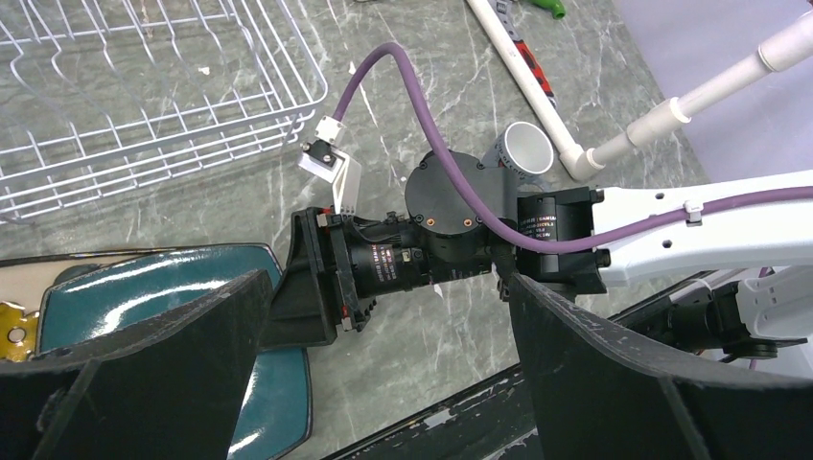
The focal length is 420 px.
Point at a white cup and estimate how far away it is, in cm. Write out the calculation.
Position in the image: (521, 152)
Edges: (497, 136), (546, 171)
Apparent size = √((546 − 497)² + (171 − 136)²) = 60 px
Real size ≈ 7.3 cm
Distance from the camera = focal length × real size ÷ apparent size = 420 × 7.3 ÷ 60 = 51.1 cm
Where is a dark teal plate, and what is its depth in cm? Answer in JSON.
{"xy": [111, 297], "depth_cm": 32.2}
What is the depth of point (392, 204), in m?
0.497
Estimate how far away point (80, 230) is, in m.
0.374
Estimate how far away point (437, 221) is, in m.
0.244
